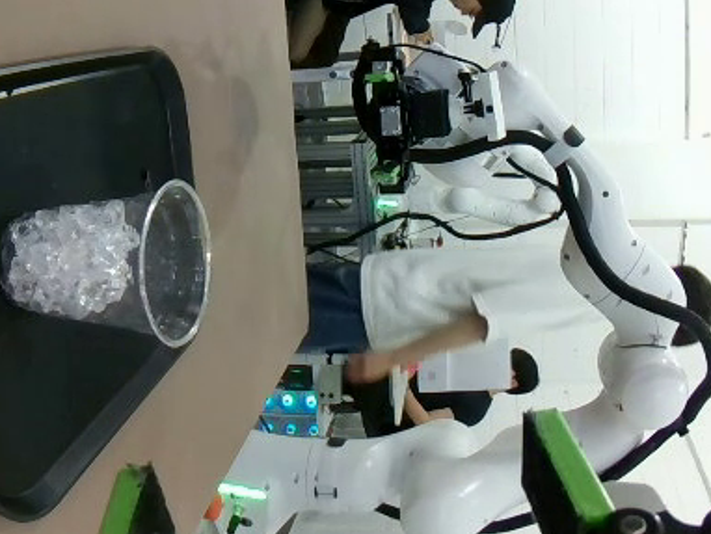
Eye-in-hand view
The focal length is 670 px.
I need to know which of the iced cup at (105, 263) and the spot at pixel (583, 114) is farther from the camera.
spot at pixel (583, 114)

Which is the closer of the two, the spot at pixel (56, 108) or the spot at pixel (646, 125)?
spot at pixel (56, 108)

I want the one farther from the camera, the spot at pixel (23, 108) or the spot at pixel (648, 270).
spot at pixel (648, 270)

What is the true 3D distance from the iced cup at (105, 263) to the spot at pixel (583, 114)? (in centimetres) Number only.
384.0

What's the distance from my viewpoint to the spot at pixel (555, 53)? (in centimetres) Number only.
369.4

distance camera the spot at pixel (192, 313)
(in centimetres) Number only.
39.6

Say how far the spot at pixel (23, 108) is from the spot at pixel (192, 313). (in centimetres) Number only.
16.6

